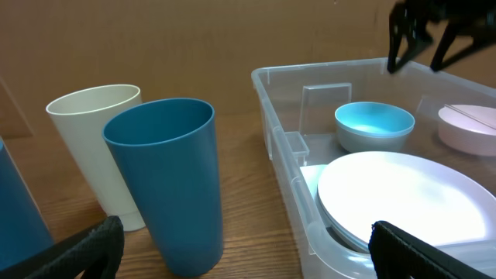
The width of the dark cup at <171, 156> is 7.4 centimeters.
The span of the dark cup at <171, 156> along its longest direction is 17.5 centimeters.
For the blue bowl versus the dark cup at <171, 156>, the deeper object is the blue bowl.
From the viewpoint of this photo, the container at <302, 90> is 45.8 centimeters away.
